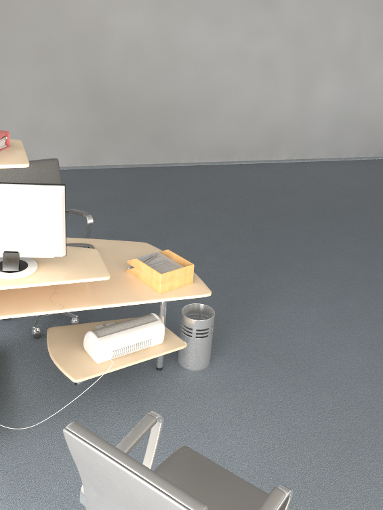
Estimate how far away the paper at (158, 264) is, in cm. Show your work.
Edges: (134, 259), (183, 267)
Physical span: about 27.0 cm
Span in pixels = sqrt((183 - 134)^2 + (267 - 259)^2) = 50 px
Focal length: about 600 px
Depth = focal length * physical span / span in pixels = 600 * 27.0 / 50 = 324.0 cm
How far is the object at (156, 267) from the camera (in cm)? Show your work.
Edges: (127, 262), (194, 267)
Physical span: about 36.4 cm
Span in pixels = sqrt((194 - 127)^2 + (267 - 262)^2) = 67 px
Depth = focal length * physical span / span in pixels = 600 * 36.4 / 67 = 326.0 cm
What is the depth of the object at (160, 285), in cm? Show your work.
Edges: (127, 272), (193, 278)
Physical span: about 36.3 cm
Span in pixels = sqrt((193 - 127)^2 + (278 - 272)^2) = 66 px
Depth = focal length * physical span / span in pixels = 600 * 36.3 / 66 = 330.0 cm
